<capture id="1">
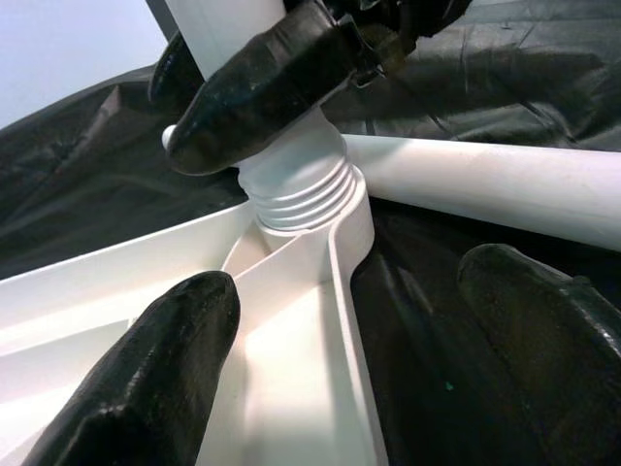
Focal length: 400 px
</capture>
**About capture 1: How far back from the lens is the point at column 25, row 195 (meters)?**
0.289 m

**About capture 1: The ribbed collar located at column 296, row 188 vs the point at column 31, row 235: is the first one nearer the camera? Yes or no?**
yes

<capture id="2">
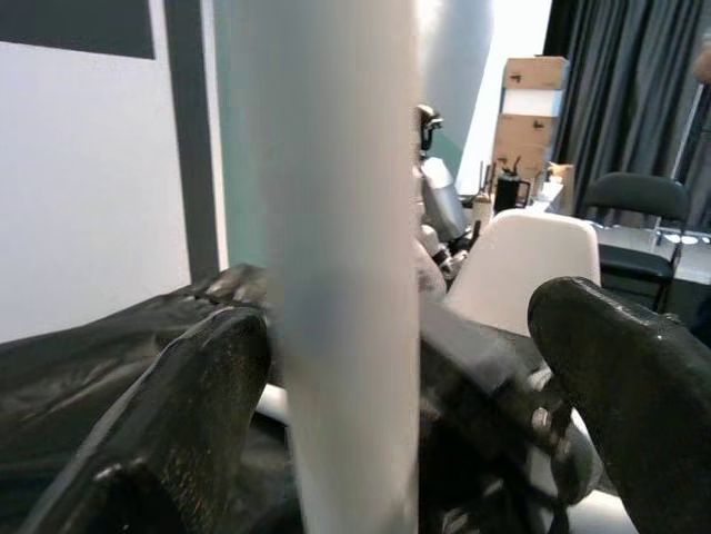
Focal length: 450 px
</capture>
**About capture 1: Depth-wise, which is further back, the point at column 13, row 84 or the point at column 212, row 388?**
the point at column 13, row 84

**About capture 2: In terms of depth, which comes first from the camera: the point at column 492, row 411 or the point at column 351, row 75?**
the point at column 351, row 75

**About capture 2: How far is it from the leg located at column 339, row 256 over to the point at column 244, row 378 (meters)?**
0.028 m

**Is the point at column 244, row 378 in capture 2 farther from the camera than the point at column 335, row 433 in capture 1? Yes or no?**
no

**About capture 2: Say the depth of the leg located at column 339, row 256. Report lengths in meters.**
0.080 m

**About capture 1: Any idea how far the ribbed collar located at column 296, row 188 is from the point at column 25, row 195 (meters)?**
0.247 m

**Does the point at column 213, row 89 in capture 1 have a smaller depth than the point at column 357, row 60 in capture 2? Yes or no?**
no

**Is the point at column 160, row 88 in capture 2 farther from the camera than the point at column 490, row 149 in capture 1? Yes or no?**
yes

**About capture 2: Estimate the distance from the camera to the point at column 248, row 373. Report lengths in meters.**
0.084 m

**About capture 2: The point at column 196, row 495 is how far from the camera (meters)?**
0.064 m

